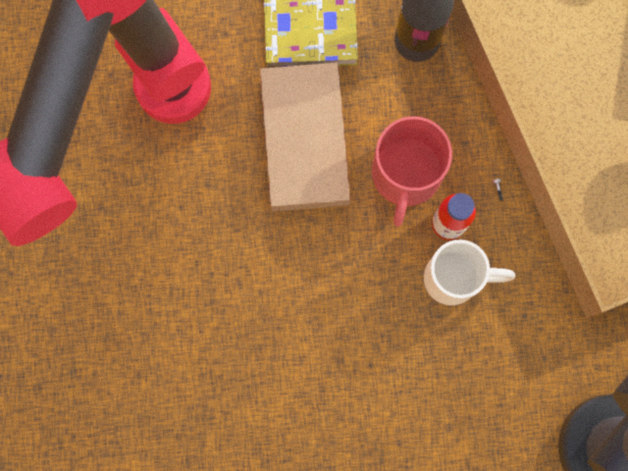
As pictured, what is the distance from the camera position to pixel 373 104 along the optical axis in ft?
4.575

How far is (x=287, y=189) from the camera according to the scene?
4.400ft

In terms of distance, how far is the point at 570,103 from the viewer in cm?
139.2

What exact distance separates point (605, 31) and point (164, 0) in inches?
22.77

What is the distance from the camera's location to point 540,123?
54.63 inches

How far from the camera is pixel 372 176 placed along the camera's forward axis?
4.510 feet

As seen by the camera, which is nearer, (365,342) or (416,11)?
(416,11)

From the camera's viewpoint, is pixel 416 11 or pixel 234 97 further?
pixel 234 97

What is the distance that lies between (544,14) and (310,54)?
1.023ft

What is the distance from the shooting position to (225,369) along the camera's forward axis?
1339mm

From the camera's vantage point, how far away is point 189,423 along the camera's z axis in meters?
1.328

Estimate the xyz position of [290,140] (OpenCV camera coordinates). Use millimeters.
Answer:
(-29, -118, 1351)

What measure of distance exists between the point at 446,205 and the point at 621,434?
327 mm

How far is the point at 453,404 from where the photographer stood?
133.2 cm

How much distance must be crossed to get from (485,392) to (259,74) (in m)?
0.496

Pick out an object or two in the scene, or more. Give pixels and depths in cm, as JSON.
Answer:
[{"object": "bottle", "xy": [453, 216], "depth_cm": 125.2}]

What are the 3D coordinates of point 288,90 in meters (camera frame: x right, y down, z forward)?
(-0.032, -0.182, 1.362)
